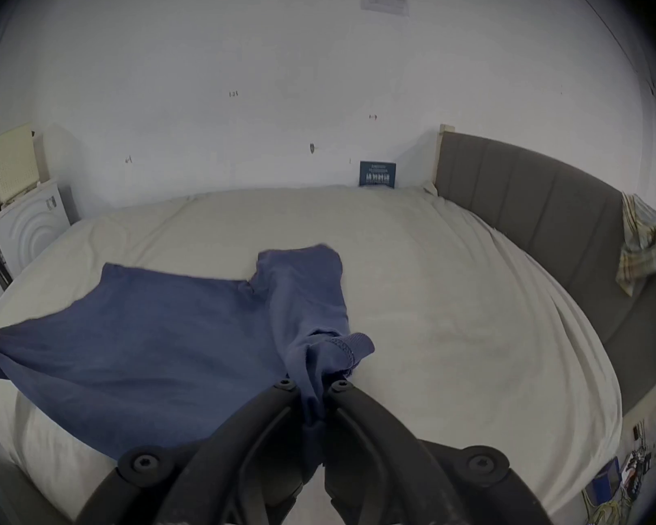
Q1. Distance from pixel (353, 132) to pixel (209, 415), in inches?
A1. 43.0 inches or so.

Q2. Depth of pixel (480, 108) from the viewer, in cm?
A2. About 86.0 centimeters.

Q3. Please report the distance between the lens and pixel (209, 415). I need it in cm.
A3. Close to 18.9 centimeters.

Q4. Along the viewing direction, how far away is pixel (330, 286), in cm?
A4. 37.8 centimeters from the camera.

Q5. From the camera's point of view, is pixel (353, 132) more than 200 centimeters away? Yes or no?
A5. no

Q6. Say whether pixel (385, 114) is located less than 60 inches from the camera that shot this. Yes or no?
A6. yes

